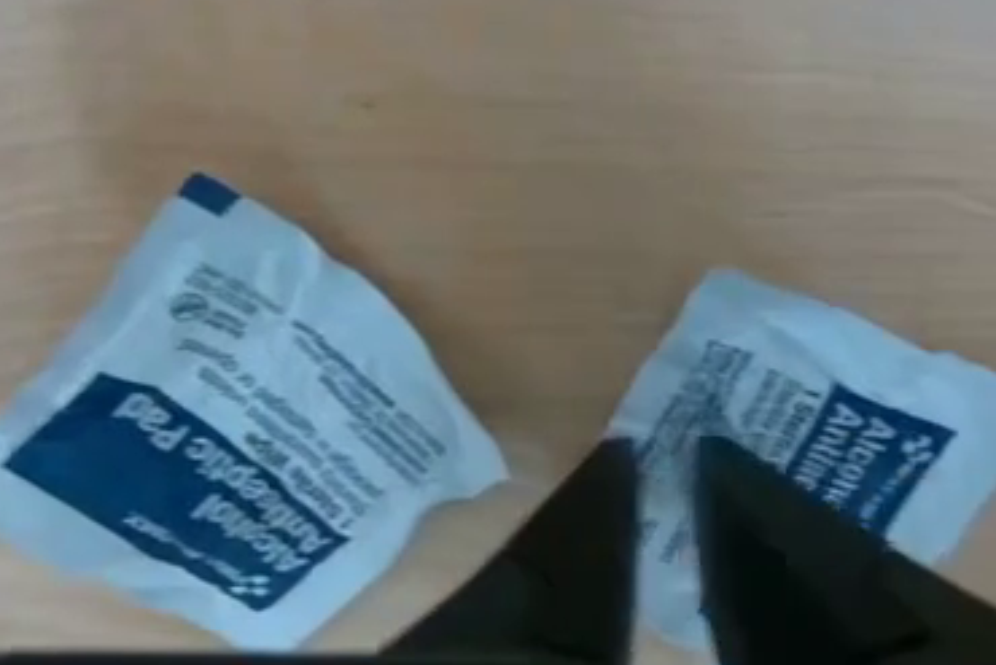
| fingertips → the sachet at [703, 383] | 1.3 cm |
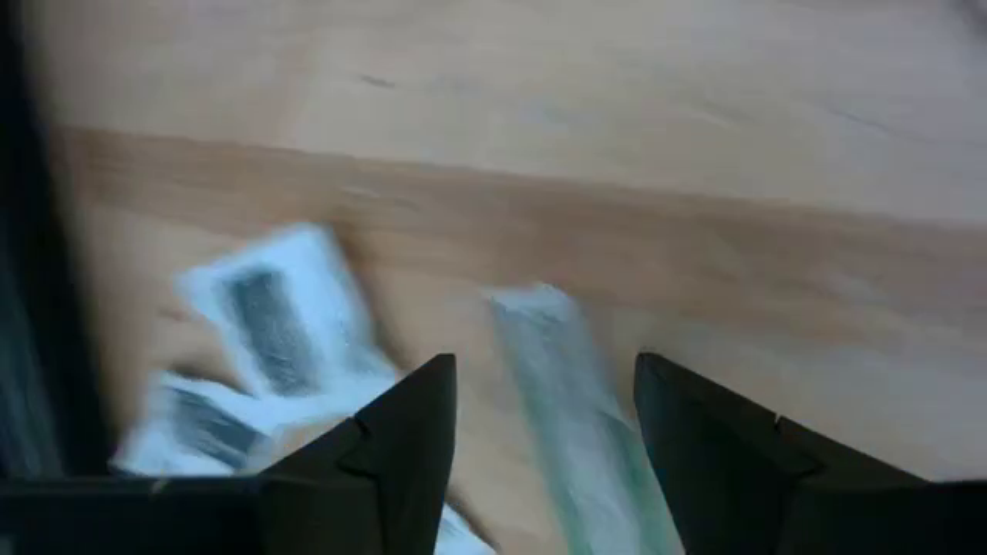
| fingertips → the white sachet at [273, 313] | 7.3 cm |
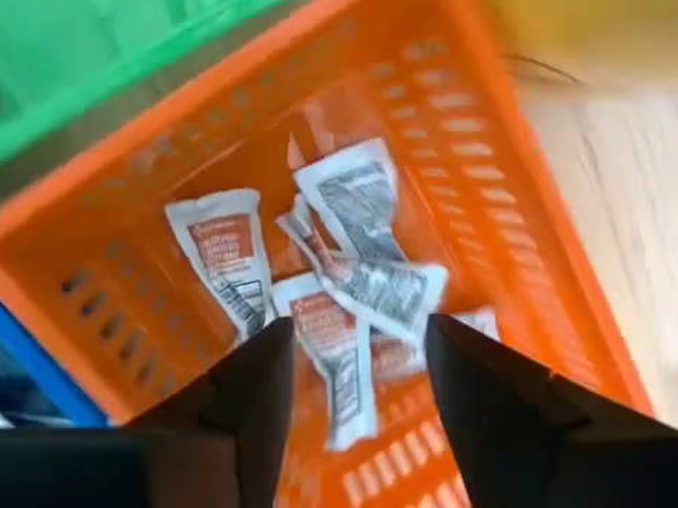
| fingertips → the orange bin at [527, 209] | 5.1 cm |
